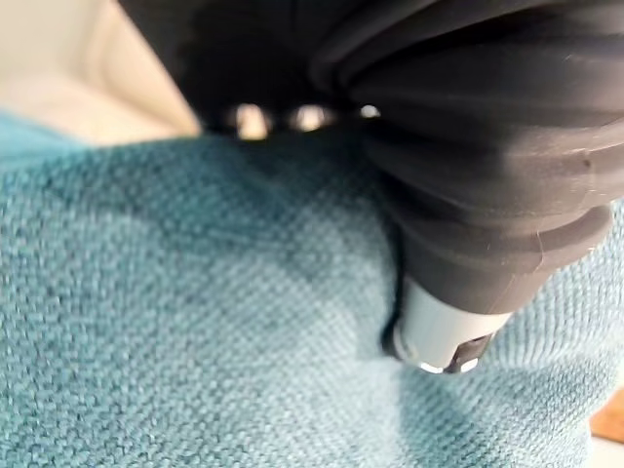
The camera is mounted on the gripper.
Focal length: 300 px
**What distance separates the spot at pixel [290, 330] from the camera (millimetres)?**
76

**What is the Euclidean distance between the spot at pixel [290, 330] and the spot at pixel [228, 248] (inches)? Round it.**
1

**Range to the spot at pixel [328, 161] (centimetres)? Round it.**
8

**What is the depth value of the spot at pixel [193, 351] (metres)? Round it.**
0.07

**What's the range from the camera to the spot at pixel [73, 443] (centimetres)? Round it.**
7

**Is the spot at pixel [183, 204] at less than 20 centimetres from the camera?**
Yes.

